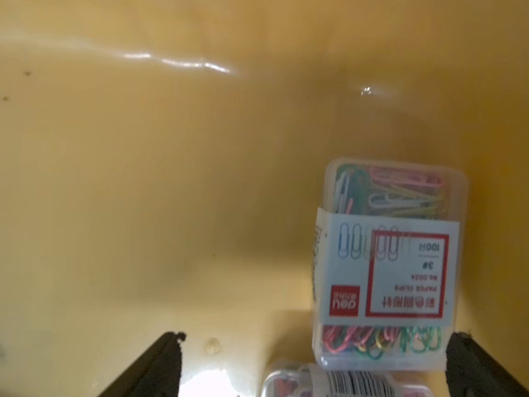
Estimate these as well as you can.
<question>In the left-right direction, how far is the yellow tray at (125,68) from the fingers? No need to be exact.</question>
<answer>left 7 cm</answer>
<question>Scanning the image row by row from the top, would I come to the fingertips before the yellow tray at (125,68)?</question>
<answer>no</answer>
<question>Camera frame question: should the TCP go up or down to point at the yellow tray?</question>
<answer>up</answer>
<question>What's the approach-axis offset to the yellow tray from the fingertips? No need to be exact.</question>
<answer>6 cm</answer>
